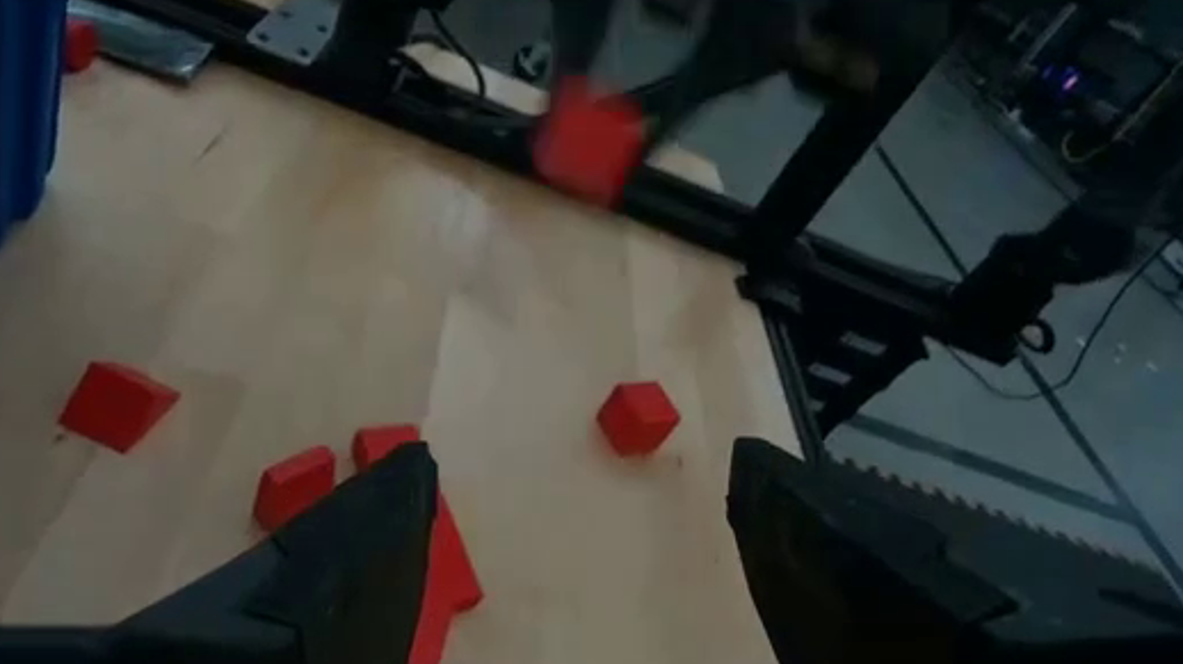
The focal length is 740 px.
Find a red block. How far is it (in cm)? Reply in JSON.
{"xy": [119, 400], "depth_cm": 30.5}
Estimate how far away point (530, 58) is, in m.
2.57
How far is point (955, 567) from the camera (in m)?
0.07
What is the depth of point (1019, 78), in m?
4.94
